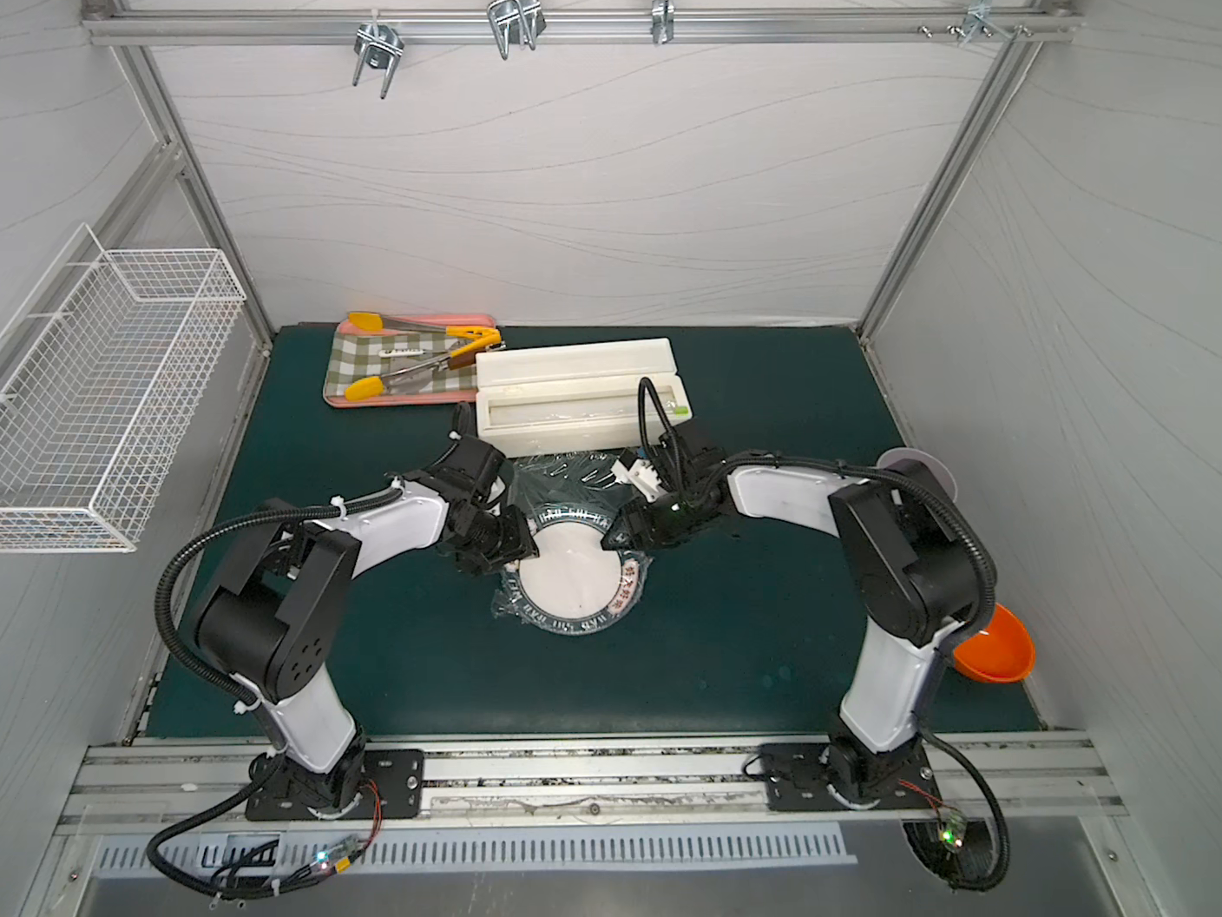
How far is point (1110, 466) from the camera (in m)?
0.749
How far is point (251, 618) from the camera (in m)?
0.475
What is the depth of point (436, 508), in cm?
66.0
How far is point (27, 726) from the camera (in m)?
0.671
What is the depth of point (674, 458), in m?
0.812
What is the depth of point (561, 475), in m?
1.016
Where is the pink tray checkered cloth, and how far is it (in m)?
(405, 362), 1.172 m
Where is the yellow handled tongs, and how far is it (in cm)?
(463, 345), 116.4 cm
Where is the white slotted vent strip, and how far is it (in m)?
(836, 842), 0.713 m
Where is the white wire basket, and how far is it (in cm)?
(57, 438), 68.0 cm
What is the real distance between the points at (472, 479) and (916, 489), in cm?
45.9
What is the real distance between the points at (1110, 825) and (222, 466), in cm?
130.1
